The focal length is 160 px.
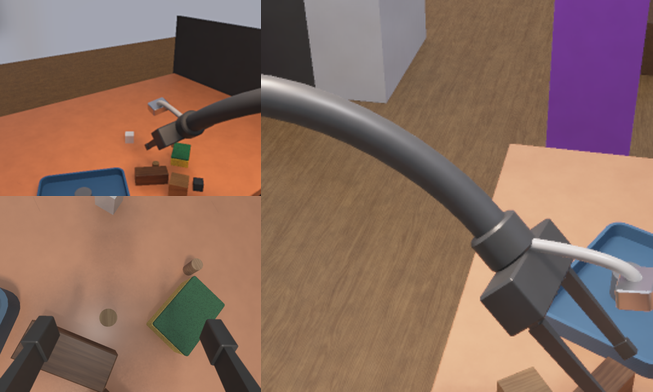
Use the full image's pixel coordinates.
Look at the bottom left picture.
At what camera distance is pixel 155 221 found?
0.258m

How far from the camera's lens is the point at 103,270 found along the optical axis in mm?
227

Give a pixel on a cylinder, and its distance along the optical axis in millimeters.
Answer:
[108, 317], 192 millimeters

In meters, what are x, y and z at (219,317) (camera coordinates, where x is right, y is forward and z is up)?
(0.136, 0.244, -0.036)

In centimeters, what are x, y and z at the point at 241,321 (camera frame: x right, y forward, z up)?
(17.5, 24.9, -4.3)

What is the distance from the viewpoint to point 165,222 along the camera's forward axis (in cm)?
26.1

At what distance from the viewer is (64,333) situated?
166 millimetres

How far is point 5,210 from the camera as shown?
219 mm

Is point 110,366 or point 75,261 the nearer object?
point 110,366

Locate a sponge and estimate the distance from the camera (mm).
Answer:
(185, 315), 197 mm

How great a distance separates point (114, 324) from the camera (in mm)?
214

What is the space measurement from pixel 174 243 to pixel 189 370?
0.191 m

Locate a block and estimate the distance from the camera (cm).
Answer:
(78,360), 16.3 cm

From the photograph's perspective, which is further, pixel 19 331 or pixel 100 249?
pixel 100 249

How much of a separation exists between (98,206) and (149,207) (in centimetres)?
8.3

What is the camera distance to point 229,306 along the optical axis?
0.250m

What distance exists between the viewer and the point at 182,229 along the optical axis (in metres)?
0.264

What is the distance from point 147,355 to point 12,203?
0.923 feet

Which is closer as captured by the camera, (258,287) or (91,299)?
(91,299)

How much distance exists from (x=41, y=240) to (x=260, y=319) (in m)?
0.353
